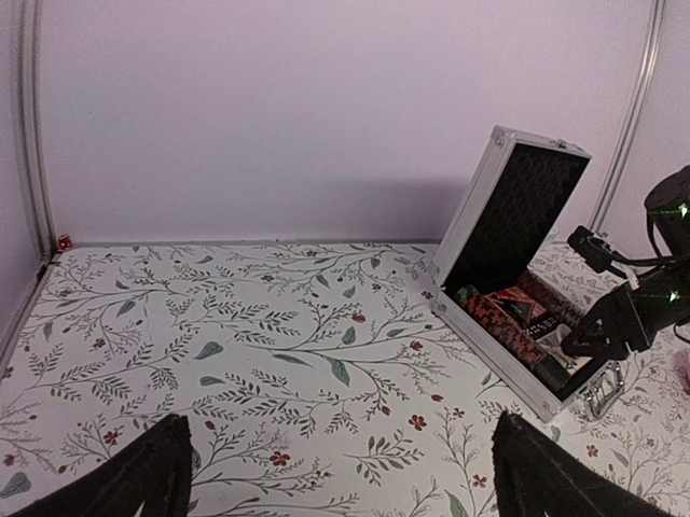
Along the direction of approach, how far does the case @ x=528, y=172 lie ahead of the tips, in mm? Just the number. 311
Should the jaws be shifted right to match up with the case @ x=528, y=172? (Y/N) Y
